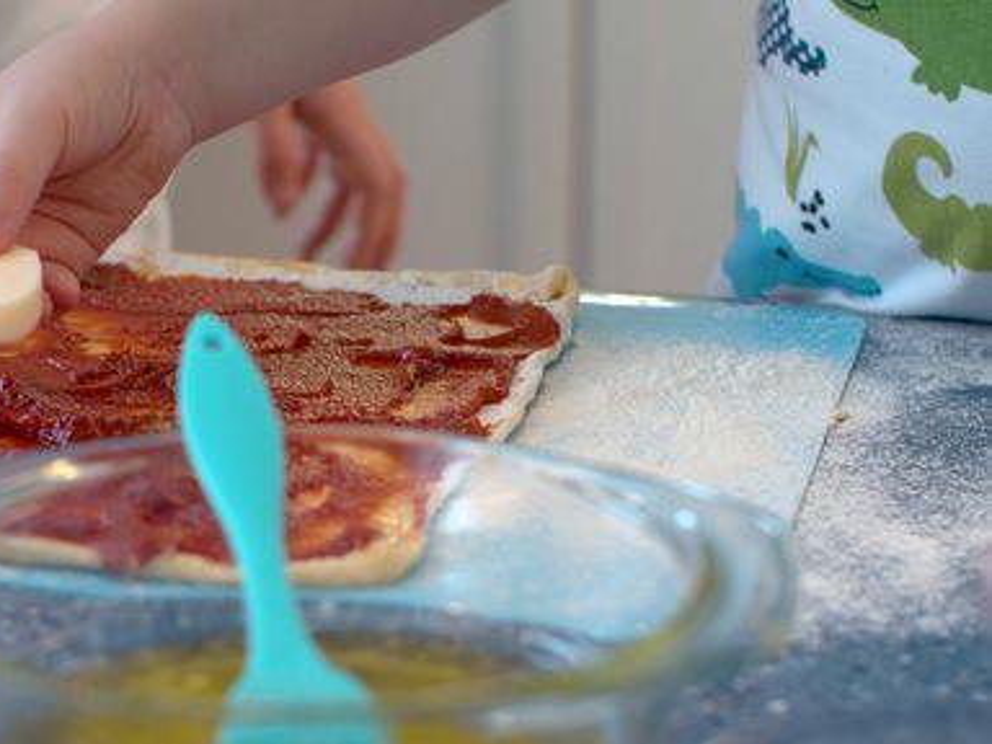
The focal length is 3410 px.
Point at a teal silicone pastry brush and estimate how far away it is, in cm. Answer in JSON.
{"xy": [282, 670], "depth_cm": 107.1}
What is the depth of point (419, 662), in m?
1.14
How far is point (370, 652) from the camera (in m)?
1.14
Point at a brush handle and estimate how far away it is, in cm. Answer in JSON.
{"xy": [246, 492], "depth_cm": 108.9}
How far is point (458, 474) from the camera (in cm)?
118.5
